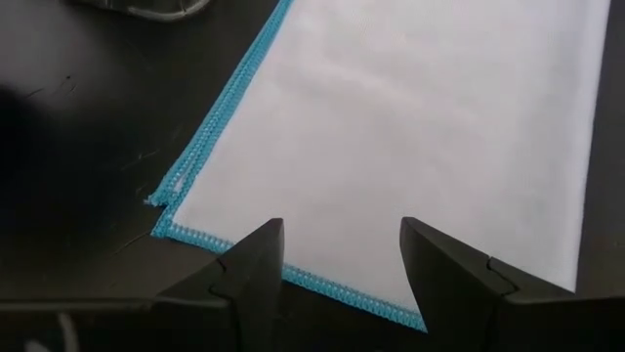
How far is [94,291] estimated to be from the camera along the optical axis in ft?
0.438

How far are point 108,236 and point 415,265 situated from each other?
13.2 cm

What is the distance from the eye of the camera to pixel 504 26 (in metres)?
0.181

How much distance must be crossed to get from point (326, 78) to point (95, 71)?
12.7cm

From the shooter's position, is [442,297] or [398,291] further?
[398,291]

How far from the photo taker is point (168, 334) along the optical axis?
0.037 m

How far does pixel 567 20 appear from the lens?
7.17 inches

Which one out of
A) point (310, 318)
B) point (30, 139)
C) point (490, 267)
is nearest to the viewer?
point (490, 267)

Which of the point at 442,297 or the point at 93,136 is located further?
the point at 93,136

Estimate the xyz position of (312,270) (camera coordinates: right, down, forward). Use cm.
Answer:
(-0.1, 3.9, 13.7)

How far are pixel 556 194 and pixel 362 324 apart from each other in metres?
0.110

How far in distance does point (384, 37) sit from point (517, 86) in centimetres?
7.6

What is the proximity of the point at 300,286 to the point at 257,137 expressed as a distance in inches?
2.93

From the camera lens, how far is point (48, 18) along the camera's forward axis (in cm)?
18.4

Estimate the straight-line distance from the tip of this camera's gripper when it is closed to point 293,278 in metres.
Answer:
0.040

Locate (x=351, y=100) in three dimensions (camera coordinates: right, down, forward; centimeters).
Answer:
(1.9, -4.1, 16.6)

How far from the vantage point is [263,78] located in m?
0.170

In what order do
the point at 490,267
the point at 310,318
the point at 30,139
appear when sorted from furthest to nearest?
the point at 30,139 → the point at 310,318 → the point at 490,267

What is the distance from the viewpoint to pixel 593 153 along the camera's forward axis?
0.506 feet

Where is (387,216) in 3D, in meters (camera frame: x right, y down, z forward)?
(0.033, 0.017, 0.145)

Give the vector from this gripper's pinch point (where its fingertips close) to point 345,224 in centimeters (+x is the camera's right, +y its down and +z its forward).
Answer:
(0.4, 0.1, 3.4)

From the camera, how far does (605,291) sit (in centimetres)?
13.3

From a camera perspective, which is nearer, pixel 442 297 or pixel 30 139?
pixel 442 297

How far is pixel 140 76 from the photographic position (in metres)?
0.170

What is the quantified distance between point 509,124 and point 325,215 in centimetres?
10.6

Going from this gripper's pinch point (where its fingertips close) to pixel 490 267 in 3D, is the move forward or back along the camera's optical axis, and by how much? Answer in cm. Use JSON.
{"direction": "back", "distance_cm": 4.0}

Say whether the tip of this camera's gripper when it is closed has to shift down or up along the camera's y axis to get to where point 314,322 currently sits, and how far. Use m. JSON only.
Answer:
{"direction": "down", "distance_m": 0.040}
